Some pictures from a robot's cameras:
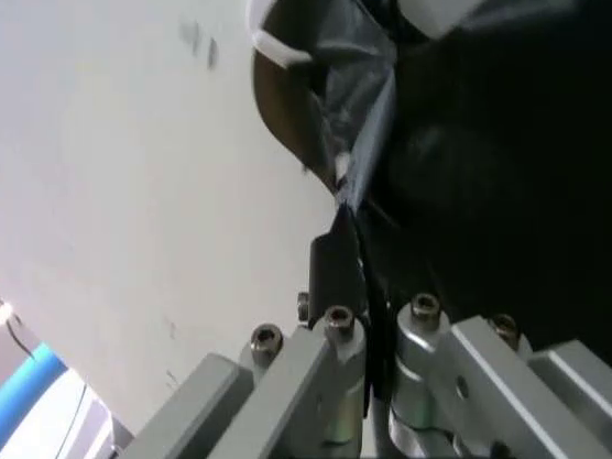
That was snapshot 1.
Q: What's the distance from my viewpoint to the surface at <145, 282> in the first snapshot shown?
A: 42.8 cm.
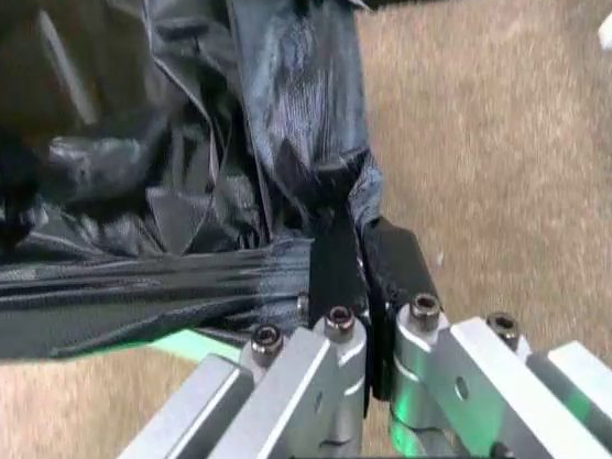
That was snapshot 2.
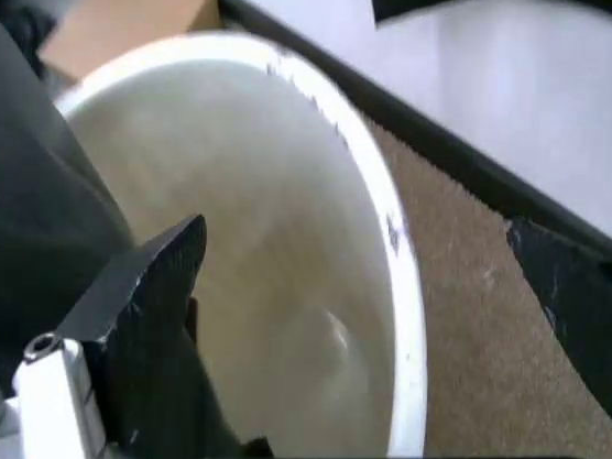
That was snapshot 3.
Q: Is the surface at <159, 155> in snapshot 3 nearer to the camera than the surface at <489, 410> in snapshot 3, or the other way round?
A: The surface at <159, 155> in snapshot 3.
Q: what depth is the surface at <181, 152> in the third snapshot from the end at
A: 29.1 cm.
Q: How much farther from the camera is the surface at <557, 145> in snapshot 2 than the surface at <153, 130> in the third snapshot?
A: 19.6 cm.
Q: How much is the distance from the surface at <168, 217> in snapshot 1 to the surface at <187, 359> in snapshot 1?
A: 18.3 cm.
